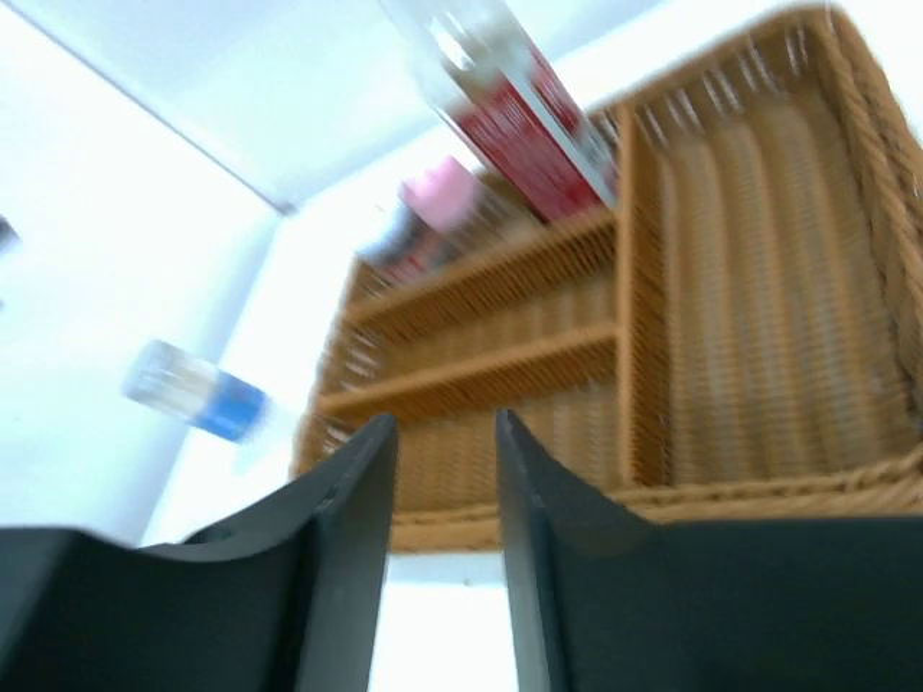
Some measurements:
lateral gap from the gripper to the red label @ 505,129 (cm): 3 right
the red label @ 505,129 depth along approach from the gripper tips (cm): 20
